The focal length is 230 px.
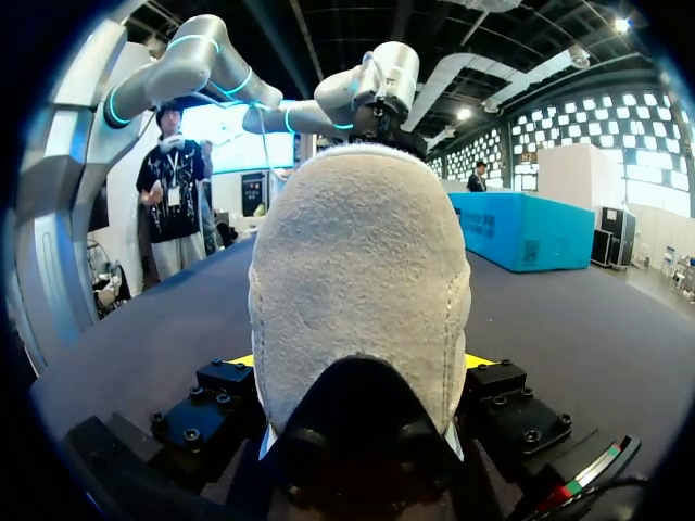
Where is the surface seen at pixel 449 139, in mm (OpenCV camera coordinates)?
(2669, -3936, 5910)

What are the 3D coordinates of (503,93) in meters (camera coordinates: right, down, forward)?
(3.292, -4.050, 3.406)

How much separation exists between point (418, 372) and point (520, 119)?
6.879 meters

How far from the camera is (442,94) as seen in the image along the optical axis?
13.973ft

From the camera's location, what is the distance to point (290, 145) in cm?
166.4

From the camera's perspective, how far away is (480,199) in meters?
0.437

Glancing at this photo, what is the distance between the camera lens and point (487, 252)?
0.429 metres

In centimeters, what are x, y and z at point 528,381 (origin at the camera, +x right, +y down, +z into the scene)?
(11.6, 8.1, 11.4)

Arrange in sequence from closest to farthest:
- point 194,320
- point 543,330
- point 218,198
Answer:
point 543,330, point 194,320, point 218,198

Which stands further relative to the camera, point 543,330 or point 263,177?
point 263,177

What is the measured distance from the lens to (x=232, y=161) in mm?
1515

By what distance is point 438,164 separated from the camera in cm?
615.9

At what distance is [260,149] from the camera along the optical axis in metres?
1.571

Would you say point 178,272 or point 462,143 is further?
point 462,143

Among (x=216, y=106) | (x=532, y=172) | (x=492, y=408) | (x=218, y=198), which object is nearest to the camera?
(x=492, y=408)

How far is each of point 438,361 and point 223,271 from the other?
0.410 m

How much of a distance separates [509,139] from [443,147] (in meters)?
2.161

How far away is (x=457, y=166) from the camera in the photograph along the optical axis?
6.089 metres

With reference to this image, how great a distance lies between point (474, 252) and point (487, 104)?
6123mm

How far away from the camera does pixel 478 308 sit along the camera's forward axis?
22.7cm

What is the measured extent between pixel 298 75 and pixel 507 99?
4923 millimetres

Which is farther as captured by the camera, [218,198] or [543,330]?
[218,198]

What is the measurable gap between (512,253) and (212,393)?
436 mm
